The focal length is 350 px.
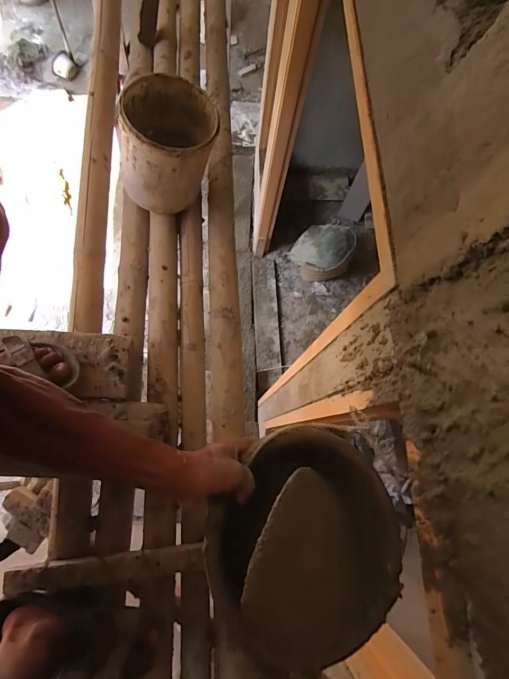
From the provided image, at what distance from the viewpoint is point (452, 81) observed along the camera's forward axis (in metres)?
0.411

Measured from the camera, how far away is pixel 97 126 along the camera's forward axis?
82.2 cm

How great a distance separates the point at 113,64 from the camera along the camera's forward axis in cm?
96.7

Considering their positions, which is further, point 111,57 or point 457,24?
point 111,57

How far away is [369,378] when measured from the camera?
2.059ft

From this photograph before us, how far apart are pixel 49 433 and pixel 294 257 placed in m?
2.593

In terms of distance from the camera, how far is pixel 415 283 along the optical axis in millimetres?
474

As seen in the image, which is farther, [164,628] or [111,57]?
[111,57]

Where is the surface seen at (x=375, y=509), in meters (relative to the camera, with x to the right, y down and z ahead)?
(0.133, 0.192, 0.433)

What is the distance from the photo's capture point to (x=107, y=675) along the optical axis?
20.48 inches

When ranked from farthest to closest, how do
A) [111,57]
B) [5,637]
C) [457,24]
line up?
[111,57] > [5,637] > [457,24]

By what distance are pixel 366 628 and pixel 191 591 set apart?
1.015 ft

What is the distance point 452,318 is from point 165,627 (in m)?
0.650

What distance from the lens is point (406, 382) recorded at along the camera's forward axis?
1.636ft

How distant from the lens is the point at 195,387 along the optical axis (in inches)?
28.06

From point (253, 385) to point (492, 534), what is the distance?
7.062 ft

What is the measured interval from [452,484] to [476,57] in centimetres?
45.2

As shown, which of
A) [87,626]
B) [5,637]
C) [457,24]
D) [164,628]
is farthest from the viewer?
[164,628]

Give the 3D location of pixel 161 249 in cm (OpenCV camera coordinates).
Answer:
(-21.3, -20.3, 74.6)

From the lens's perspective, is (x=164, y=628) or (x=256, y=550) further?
(x=164, y=628)

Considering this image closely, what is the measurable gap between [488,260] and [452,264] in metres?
0.038

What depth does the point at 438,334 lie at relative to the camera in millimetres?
439

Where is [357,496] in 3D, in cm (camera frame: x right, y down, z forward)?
(11.3, 17.9, 43.1)
